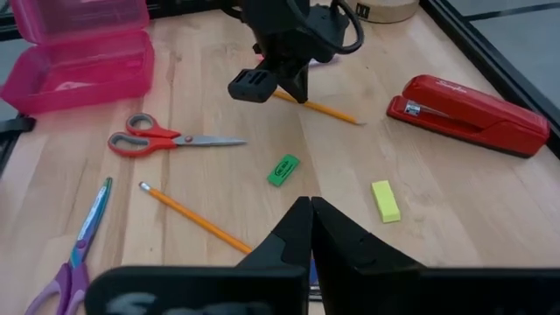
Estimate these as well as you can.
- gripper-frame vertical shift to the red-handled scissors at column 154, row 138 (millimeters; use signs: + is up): -56
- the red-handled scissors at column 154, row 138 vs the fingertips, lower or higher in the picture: higher
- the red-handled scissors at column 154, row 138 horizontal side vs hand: left
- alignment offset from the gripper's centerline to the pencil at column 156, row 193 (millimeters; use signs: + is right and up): (-164, -107)
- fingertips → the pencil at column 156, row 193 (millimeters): 290
